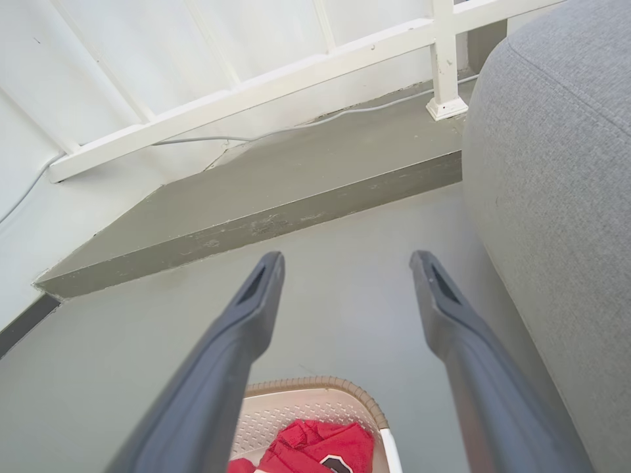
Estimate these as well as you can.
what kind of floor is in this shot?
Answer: It's a smooth, plain grey floor.
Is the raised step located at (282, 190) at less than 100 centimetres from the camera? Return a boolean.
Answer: true
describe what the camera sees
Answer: Two dark gripper fingers reach over a light-coloured basket with red fabric in it, with a grey upholstered piece on the right and a raised ledge and white railing behind.
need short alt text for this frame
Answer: Gripper above a basket of red cloth
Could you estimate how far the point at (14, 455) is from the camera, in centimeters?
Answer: approximately 56.6 centimetres
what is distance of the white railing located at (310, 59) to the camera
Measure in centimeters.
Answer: approximately 58.5 centimetres
